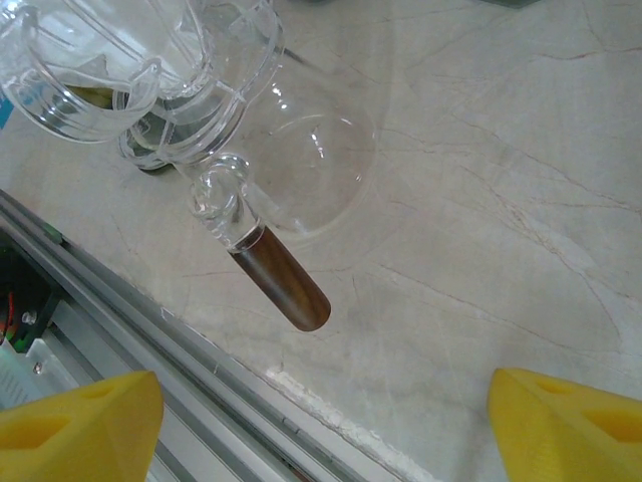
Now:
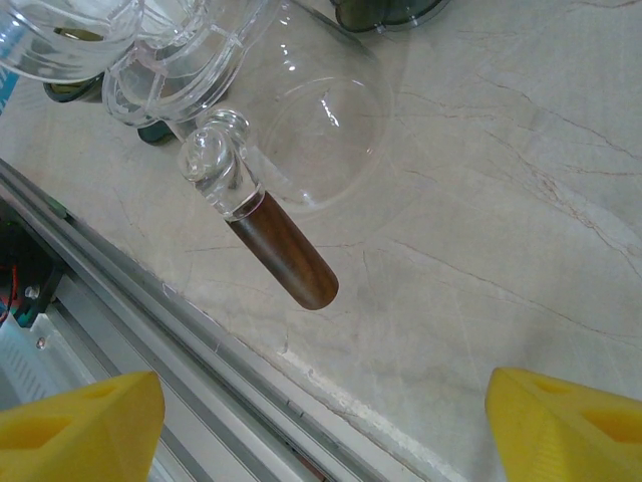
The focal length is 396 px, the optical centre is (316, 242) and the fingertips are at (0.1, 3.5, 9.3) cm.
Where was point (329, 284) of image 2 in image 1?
[322, 308]
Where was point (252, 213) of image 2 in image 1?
[253, 246]
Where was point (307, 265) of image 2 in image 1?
[302, 291]
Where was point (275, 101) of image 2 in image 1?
[268, 137]
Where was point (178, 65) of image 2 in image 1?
[186, 115]
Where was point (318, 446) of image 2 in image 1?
[313, 461]
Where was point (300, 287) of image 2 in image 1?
[296, 311]
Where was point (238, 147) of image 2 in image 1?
[240, 185]
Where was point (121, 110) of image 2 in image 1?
[133, 154]
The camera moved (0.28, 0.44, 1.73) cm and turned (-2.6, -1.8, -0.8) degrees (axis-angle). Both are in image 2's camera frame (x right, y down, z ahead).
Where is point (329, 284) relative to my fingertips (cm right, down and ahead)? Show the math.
Same point in image 1: (322, 308)
Lens distortion: small
Corrected for the turn = (322, 308) rotated by (2.6, 1.8, 0.8) degrees = (334, 290)
Parallax in y = 290 - 284 = 6 px, too small to triangulate
Depth by eye: about 17.7 cm
Right of the camera = (x - centre x) * depth / focal length = (329 - 316) * 17.7 / 396 = 0.6 cm
Down from the camera = (y - centre y) * depth / focal length = (284 - 242) * 17.7 / 396 = 1.9 cm
Offset = (right, down, depth) - fingertips = (0.6, 1.9, 17.7) - (0.1, 3.5, 9.3) = (0.5, -1.6, 8.4) cm
Between the fingers? no
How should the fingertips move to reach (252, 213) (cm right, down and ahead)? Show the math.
Same point in image 1: (253, 246)
Lens distortion: small
Corrected for the turn = (253, 246) rotated by (2.6, 1.8, 0.8) degrees = (266, 227)
Parallax in x = 266 - 252 = 14 px
Pixels from centre = 266 - 316 = -50 px
Depth = (focal length * move right - pixels from centre * move ahead) / parallax = (396 * 0.28 - (-50) * 1.73) / 14 = (110.88 - (-86.5)) / 14 = 197.38 / 14 = 14.1 cm
Right of the camera = (x - centre x) * depth / focal length = (252 - 316) * 14.1 / 396 = -2.3 cm
Down from the camera = (y - centre y) * depth / focal length = (213 - 242) * 14.1 / 396 = -1.0 cm
Offset = (right, down, depth) - fingertips = (-2.3, -1.0, 14.1) - (0.1, 3.5, 9.3) = (-2.4, -4.5, 4.8) cm
Between the fingers? no
